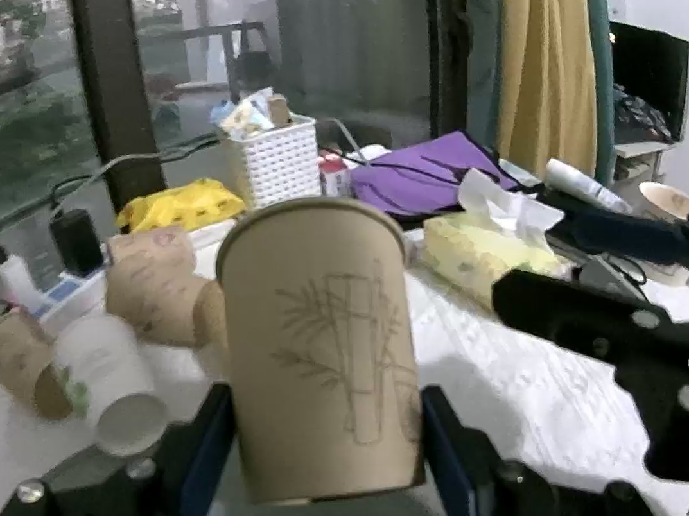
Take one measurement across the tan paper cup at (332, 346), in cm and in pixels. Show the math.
True span: about 5.3 cm
Edges: (226, 359), (412, 338)
Span in pixels = sqrt((412 - 226)^2 + (359 - 338)^2) = 187 px
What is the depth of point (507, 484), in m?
0.070
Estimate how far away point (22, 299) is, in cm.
30.9
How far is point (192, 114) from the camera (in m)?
0.534
